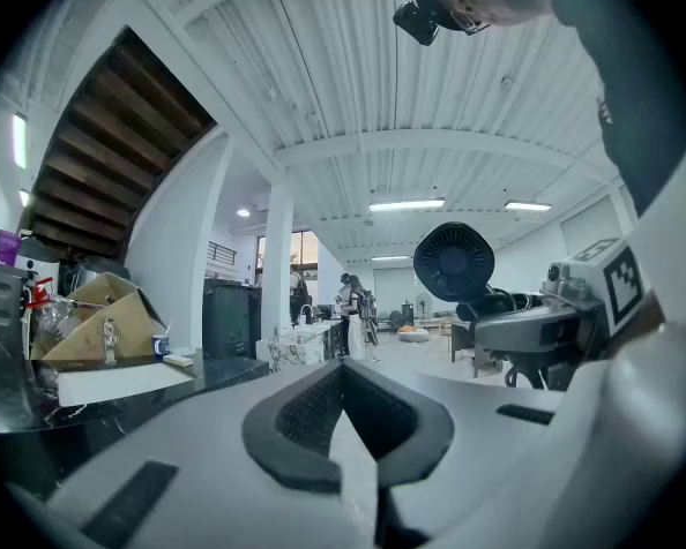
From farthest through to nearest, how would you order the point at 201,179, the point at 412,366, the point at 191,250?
the point at 412,366 → the point at 201,179 → the point at 191,250

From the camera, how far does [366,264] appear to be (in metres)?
4.851

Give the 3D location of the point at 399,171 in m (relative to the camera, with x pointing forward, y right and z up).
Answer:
(2.200, 0.804, 1.467)

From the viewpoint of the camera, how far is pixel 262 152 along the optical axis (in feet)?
4.873

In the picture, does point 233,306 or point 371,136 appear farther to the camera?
point 371,136

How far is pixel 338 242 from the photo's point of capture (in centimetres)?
445.7

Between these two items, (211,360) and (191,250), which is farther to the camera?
(191,250)

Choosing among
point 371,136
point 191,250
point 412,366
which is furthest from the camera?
point 412,366

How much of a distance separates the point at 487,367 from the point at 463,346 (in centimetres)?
66.4

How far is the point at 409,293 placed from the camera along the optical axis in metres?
4.710

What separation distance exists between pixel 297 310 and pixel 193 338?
1.998 meters

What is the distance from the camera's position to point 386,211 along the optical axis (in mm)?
3276

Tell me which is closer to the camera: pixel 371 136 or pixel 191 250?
pixel 191 250

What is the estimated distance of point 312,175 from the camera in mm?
2257

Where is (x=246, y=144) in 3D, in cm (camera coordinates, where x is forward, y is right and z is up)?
(134.0, -95.0, 128.9)

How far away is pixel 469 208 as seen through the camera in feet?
10.031

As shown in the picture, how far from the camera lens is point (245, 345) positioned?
1.489 meters

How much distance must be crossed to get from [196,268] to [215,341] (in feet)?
2.054

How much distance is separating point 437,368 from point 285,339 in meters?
2.426

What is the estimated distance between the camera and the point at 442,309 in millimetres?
4769

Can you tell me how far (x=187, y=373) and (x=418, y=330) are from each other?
5058 mm

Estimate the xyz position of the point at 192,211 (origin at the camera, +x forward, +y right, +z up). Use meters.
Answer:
(1.099, -1.227, 0.510)

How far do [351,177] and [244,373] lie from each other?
255.2 centimetres
